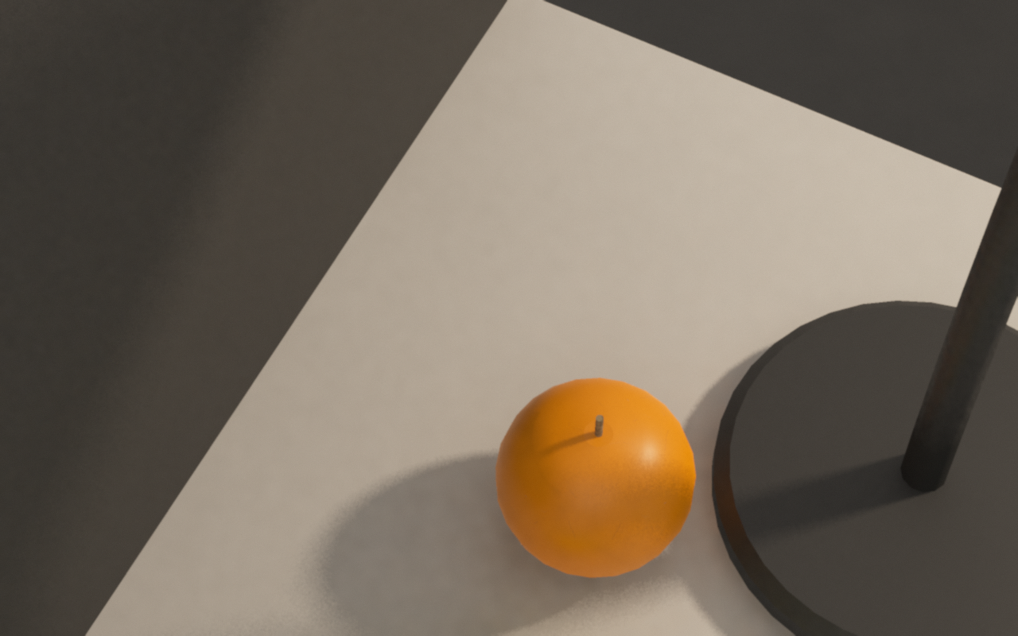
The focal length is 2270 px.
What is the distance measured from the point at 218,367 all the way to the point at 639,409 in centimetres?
14.1

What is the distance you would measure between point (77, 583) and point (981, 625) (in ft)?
0.94

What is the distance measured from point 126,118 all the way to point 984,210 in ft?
1.15

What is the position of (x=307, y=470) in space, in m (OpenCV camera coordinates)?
(-0.068, 0.052, 0.770)

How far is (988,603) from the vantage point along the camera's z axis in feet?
2.38

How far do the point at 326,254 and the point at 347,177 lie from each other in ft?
0.10

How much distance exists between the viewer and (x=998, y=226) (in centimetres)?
62.0

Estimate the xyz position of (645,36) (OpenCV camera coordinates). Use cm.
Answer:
(10.7, -22.2, 178.6)

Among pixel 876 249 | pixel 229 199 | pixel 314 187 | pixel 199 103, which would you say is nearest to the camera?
pixel 199 103

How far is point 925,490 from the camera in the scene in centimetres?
74.5

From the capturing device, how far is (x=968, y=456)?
0.75 meters

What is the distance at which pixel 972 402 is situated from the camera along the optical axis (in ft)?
2.29

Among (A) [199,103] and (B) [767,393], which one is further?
(B) [767,393]

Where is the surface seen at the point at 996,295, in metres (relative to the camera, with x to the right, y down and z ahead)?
(0.138, -0.006, 0.642)

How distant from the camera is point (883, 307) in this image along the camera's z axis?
782 millimetres

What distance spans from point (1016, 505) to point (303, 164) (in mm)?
259

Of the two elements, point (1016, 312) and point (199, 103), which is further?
point (1016, 312)

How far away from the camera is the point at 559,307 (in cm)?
80.3

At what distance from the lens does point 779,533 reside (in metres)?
0.74

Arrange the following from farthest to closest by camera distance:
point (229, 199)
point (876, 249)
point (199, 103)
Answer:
point (876, 249)
point (229, 199)
point (199, 103)

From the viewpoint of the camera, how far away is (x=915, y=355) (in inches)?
30.41

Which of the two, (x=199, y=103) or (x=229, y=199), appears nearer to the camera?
(x=199, y=103)

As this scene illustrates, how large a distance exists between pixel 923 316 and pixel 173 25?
299 mm
